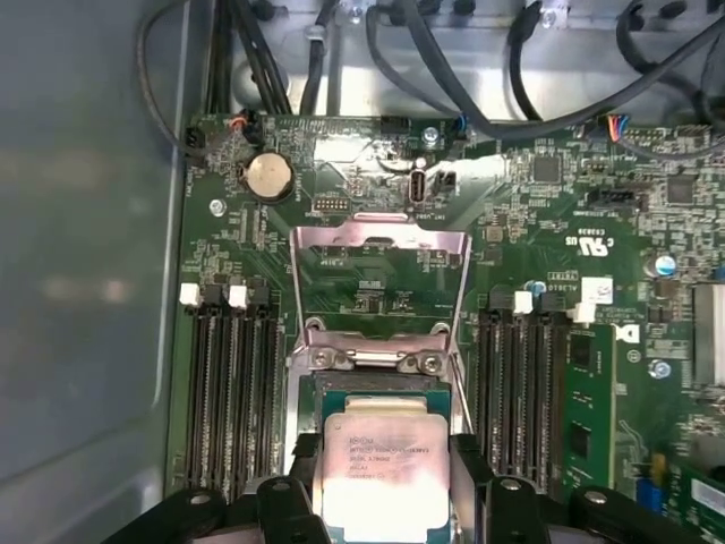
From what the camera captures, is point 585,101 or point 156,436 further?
point 585,101

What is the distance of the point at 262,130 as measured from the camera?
0.667ft

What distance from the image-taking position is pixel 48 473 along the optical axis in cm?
12.9

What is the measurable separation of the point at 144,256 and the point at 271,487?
0.113 m

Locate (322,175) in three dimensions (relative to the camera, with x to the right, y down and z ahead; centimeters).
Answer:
(-1.7, -4.6, 20.3)

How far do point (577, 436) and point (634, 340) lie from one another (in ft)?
0.170

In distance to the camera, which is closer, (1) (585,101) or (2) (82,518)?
(2) (82,518)

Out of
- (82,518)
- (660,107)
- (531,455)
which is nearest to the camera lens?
(82,518)

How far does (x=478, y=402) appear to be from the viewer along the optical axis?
0.625 ft

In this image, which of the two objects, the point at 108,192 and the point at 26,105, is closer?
the point at 26,105

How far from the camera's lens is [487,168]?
0.655ft

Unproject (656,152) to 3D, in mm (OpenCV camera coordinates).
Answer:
(124, -52, 185)

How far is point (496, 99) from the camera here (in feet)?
0.704

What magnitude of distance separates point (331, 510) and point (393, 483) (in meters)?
0.024

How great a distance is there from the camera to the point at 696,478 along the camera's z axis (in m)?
0.158

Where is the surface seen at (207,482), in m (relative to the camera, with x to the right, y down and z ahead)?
(-0.066, 0.089, 0.193)

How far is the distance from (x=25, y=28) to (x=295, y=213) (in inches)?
4.37

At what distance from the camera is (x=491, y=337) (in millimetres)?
192

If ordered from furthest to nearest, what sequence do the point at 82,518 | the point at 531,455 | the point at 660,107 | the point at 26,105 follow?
1. the point at 660,107
2. the point at 531,455
3. the point at 82,518
4. the point at 26,105

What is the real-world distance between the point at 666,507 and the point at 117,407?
21.2 centimetres

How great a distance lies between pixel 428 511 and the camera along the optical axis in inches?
6.09

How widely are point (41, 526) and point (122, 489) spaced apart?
0.043 meters

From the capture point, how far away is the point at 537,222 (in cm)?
19.7
